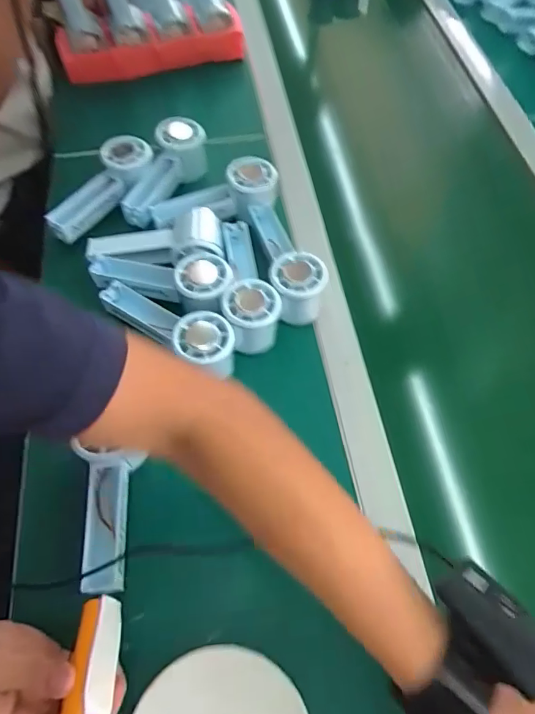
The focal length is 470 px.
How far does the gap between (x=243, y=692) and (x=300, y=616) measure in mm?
79

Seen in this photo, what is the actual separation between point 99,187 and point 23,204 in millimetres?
282

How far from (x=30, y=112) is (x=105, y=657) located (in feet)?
2.478

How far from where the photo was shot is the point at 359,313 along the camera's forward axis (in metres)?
1.702

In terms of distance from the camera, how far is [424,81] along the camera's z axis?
111.4 centimetres

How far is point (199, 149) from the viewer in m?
0.589

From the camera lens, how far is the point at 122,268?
0.510 metres

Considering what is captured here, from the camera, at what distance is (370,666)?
1.223 ft

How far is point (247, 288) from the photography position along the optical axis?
0.468 metres

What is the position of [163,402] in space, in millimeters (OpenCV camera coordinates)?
(-59, 26, 270)

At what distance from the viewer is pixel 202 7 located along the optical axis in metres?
0.782

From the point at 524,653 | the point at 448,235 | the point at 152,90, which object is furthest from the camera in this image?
the point at 448,235

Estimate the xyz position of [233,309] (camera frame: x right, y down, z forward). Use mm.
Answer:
(-33, -46, 460)

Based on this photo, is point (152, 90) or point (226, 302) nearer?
point (226, 302)

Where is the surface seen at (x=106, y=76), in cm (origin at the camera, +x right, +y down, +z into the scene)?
(-24.1, -42.1, 70.8)

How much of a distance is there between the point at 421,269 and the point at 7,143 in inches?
46.83

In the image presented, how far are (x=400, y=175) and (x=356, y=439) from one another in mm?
1129

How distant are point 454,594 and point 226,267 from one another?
34.6 cm

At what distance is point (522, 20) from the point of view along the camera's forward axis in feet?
2.699

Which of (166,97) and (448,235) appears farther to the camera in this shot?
(448,235)

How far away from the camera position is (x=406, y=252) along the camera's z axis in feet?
4.960

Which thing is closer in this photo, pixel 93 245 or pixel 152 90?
pixel 93 245

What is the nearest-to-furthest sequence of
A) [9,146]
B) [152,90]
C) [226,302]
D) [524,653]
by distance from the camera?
[524,653] < [226,302] < [9,146] < [152,90]
